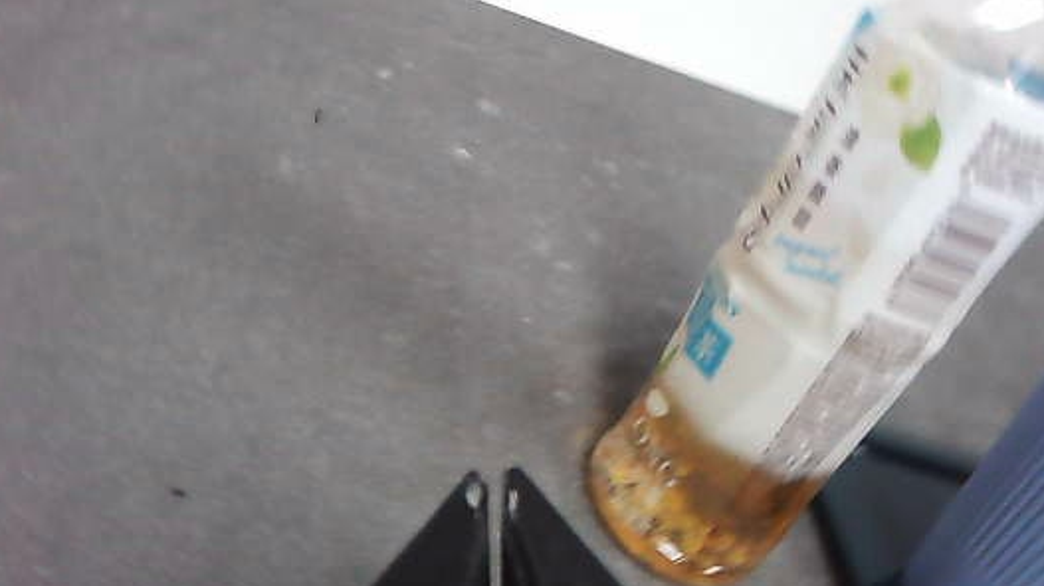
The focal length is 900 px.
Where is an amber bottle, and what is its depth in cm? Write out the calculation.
Pixel: (836, 254)
Opposite edges: (781, 158), (976, 301)
Apparent size = sqrt((976 - 781)**2 + (301 - 158)**2) = 242 px
Actual size ~ 6.2 cm
Depth = focal length * actual size / apparent size = 900 * 6.2 / 242 = 23.1 cm
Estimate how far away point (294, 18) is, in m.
0.551
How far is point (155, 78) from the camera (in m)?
0.433
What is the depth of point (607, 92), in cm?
65.1
